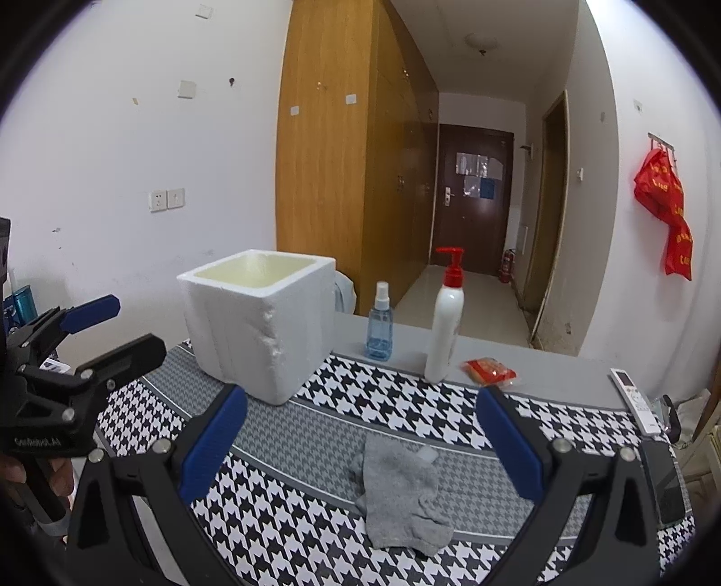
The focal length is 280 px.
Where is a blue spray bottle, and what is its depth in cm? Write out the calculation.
Location: (379, 342)
Endpoints: (377, 360), (384, 281)
Apparent size = √((384 - 377)² + (360 - 281)²) = 79 px
Real size ≈ 13.2 cm
Depth = focal length · real size / apparent size = 280 · 13.2 / 79 = 46.8 cm
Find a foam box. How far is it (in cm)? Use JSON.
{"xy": [259, 310], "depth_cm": 28.2}
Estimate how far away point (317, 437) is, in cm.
30.1
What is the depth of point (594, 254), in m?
1.031
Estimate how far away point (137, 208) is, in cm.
77.6
